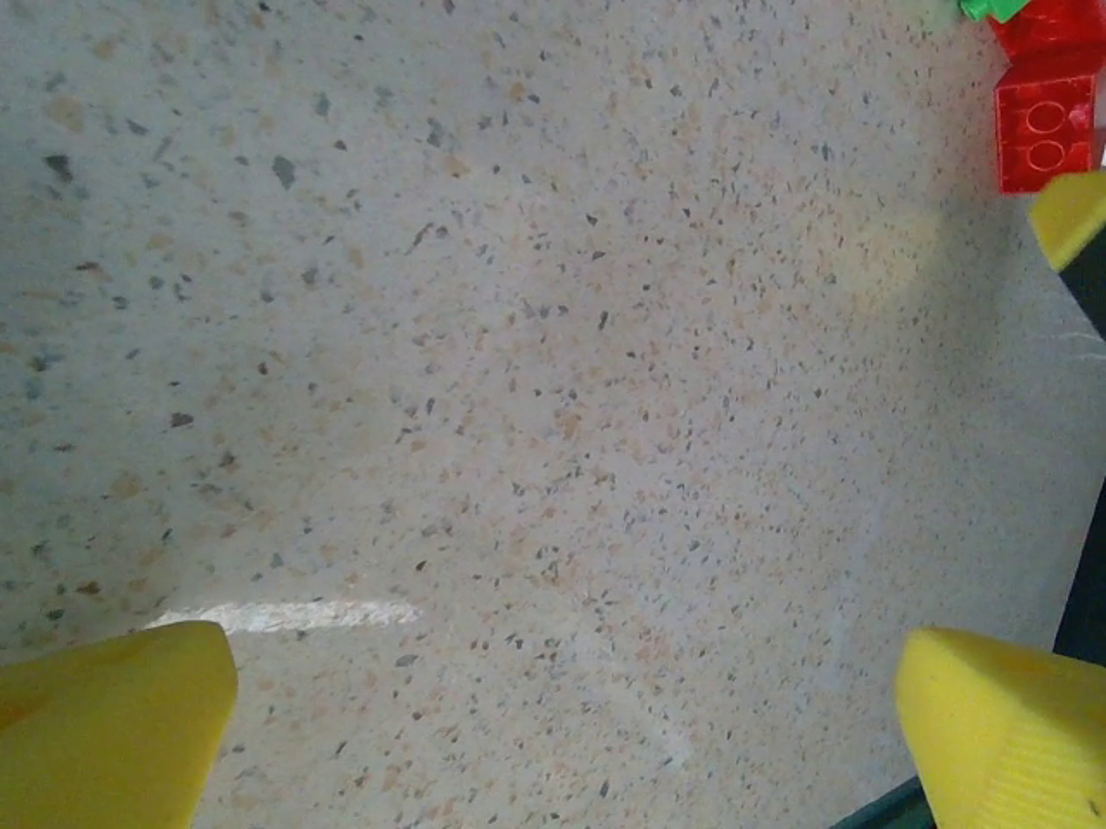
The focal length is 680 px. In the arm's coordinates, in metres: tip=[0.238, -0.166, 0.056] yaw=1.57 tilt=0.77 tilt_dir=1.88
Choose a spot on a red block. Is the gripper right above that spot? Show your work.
Red block: at (1046, 94)
Going straight down, the gripper lands at: (396, 549)
Gap right in the picture: about 0.266 m
Gap up in the picture: about 0.108 m
Picture right, in the arm's axes = (cos(yaw), sin(yaw)) = (cos(1.57), sin(1.57)) = (0.001, 1.000)
Picture up, in the arm's axes = (-sin(yaw), cos(yaw)) = (-1.000, 0.001)
Move = gap right * picture right + gap up * picture up = 0.266 * (0.001, 1.000) + 0.108 * (-1.000, 0.001) = (-0.108, 0.266) m
Target = tip + move = (0.238, -0.166) + (-0.108, 0.266) = (0.130, 0.100) m
Distance to move = sqrt((-0.108)^2 + 0.266^2) = 0.287 m
Lined up (within 0.02 m)? 0.287 >= 0.02, so no
